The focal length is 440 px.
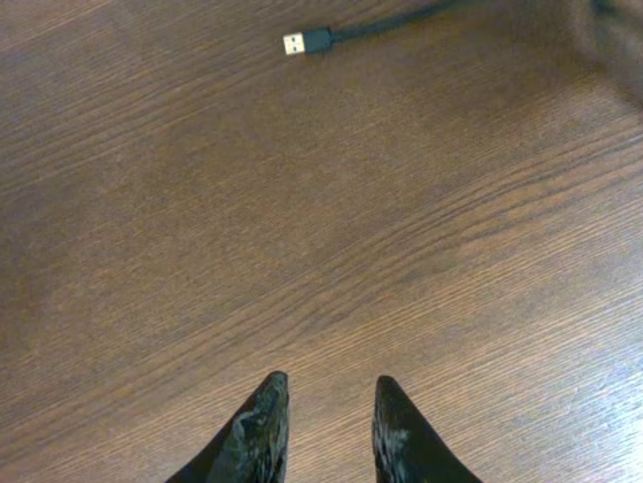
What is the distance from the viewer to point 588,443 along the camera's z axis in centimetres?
25.9

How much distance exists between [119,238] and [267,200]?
0.104 m

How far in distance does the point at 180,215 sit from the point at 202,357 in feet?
0.314

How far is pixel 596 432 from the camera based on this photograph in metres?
0.259

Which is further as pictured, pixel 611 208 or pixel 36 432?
pixel 36 432

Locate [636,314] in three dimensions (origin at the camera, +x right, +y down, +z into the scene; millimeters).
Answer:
(199, 46, 264)

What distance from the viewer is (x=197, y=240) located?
29.5 centimetres

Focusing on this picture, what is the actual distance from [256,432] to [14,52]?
37.0cm

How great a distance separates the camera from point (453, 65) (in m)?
0.290

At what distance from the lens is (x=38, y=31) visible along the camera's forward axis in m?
0.321

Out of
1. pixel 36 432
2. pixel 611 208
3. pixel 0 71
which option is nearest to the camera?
pixel 611 208

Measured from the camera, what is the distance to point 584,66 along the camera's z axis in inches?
11.10

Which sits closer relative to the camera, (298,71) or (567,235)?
(567,235)

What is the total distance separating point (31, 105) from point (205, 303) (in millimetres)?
191

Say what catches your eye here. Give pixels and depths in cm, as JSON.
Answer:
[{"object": "plug", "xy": [302, 42], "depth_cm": 30.0}]

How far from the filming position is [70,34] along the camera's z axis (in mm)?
319

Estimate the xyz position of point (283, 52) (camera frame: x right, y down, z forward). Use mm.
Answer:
(-26, -130, 303)

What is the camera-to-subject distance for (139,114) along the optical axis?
30.8 cm
